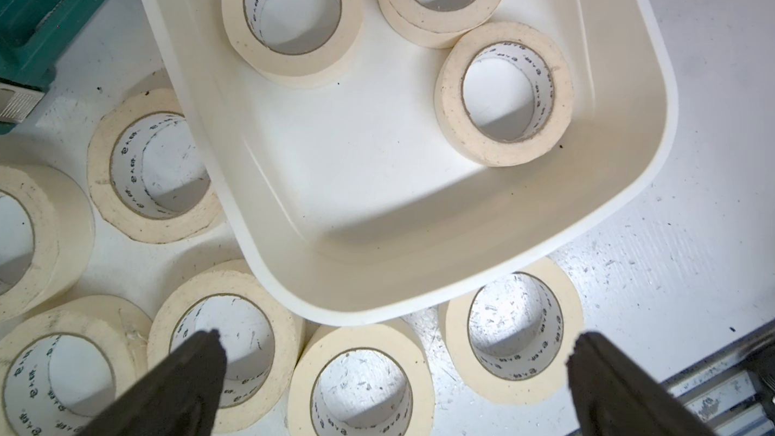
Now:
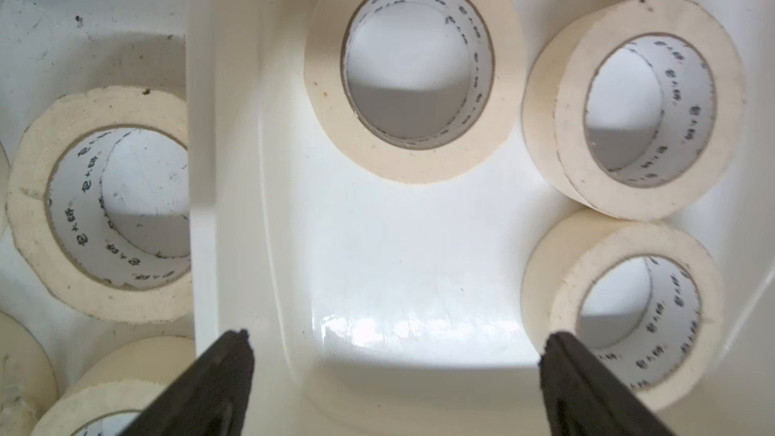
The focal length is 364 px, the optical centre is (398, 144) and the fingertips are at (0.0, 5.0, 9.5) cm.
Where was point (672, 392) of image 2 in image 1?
[558, 127]
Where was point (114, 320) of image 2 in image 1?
[174, 241]
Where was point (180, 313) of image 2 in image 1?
[213, 217]
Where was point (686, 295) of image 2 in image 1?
[537, 63]
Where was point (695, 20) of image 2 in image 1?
out of view
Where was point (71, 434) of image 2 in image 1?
[173, 329]
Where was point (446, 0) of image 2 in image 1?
out of view
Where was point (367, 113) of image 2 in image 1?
[277, 46]
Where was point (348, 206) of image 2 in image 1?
[299, 121]
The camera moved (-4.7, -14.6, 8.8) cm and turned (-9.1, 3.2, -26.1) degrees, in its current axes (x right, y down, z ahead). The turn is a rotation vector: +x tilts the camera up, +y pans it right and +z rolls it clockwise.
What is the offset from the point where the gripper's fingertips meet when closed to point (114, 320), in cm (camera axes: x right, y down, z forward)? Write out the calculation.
Same point in image 1: (174, 241)
Lens distortion: small
Without the rotation = (174, 241) rotated by (9.1, -3.2, 26.1) degrees = (139, 70)
Disparity in y = 70 - 320 = -250 px
Pixels from centre = 70 - 144 = -74 px
Depth = (focal length * move down - pixels from centre * move ahead) / disparity = (364 * (-14.6) - (-74) * 8.8) / (-250) = (-5314.4 - (-651.2)) / (-250) = -4663.2 / (-250) = 18.7 cm
Right of the camera: about -14.6 cm
Down from the camera: about 8.4 cm
Offset = (right, down, depth) - fingertips = (-14.6, 8.4, 18.7) - (0.0, 5.0, 9.5) = (-14.6, 3.4, 9.2) cm
Is that point where the fingertips would close? no
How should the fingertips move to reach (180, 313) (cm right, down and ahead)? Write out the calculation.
Same point in image 1: (213, 217)
Lens distortion: small
Without the rotation = (213, 217) rotated by (9.1, -3.2, 26.1) degrees = (187, 66)
Disparity in y = 66 - 313 = -247 px
Pixels from centre = 66 - 144 = -78 px
Depth = (focal length * move down - pixels from centre * move ahead) / disparity = (364 * (-14.6) - (-78) * 8.8) / (-247) = (-5314.4 - (-686.4)) / (-247) = -4628 / (-247) = 18.7 cm
Right of the camera: about -11.2 cm
Down from the camera: about 8.2 cm
Offset = (right, down, depth) - fingertips = (-11.2, 8.2, 18.7) - (0.0, 5.0, 9.5) = (-11.2, 3.2, 9.2) cm
Is that point where the fingertips would close? no
